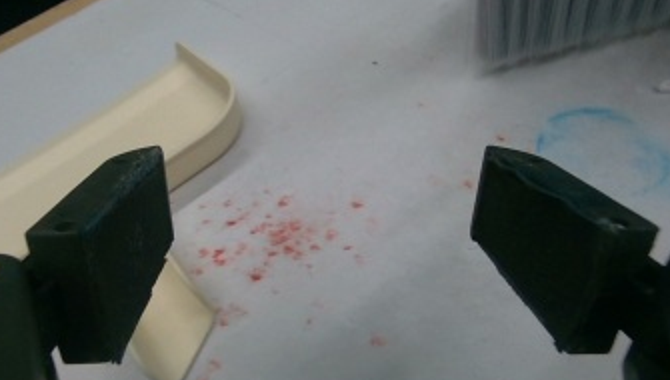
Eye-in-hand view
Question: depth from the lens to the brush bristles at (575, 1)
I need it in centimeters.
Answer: Approximately 20.5 cm.

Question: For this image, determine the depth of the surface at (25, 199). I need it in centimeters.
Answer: Approximately 21.6 cm.

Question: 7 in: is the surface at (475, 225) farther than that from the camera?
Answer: No.

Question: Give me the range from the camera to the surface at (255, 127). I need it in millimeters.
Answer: Approximately 224 mm.

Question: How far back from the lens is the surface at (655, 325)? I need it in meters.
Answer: Approximately 0.070 m.

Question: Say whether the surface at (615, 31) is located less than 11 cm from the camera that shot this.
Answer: No.

